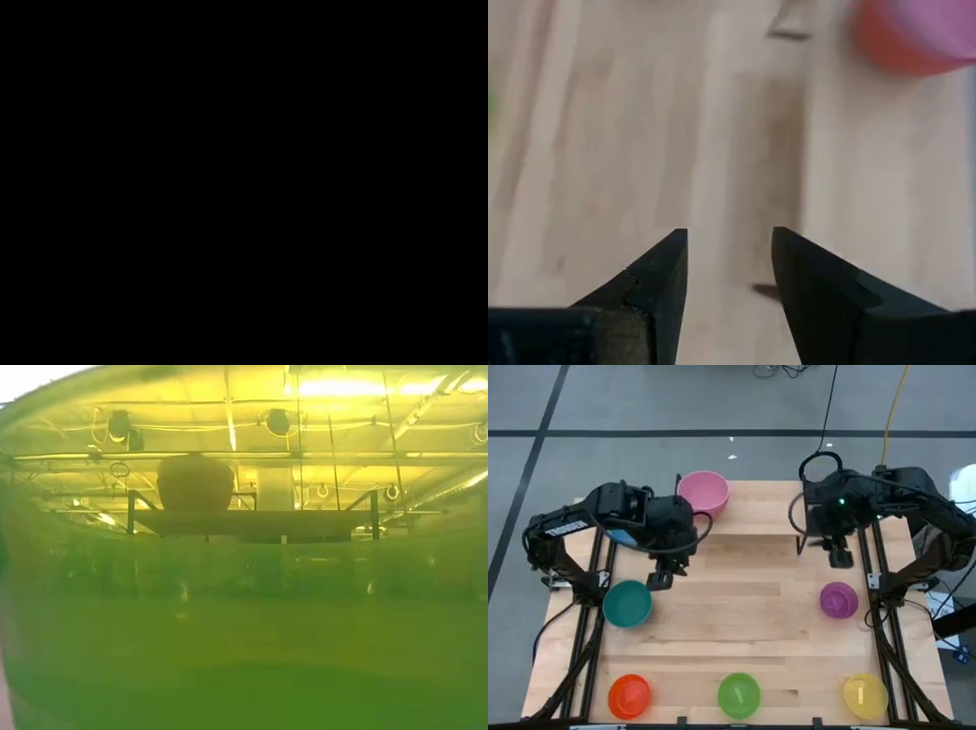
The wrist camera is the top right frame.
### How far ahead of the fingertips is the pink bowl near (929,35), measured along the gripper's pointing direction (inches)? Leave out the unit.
8.4

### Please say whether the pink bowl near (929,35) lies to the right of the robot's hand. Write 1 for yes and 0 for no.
1

